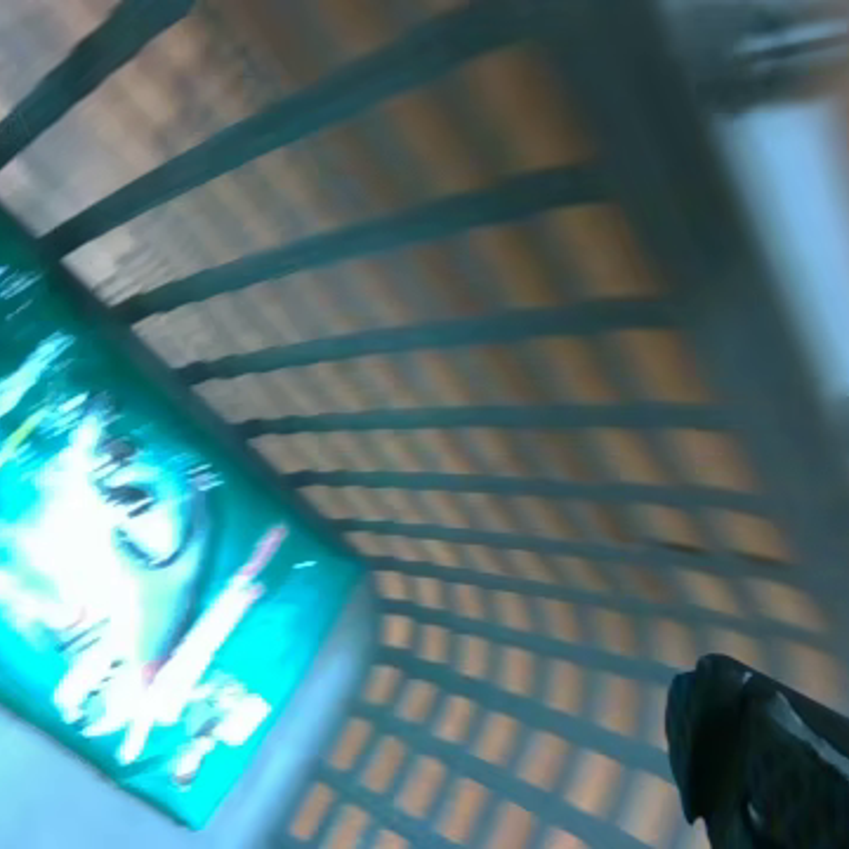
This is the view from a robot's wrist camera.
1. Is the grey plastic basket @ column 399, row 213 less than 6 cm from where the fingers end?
no
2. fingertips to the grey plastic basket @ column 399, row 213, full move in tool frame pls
right: 2.0 cm; up: 3.7 cm; forward: 11.8 cm
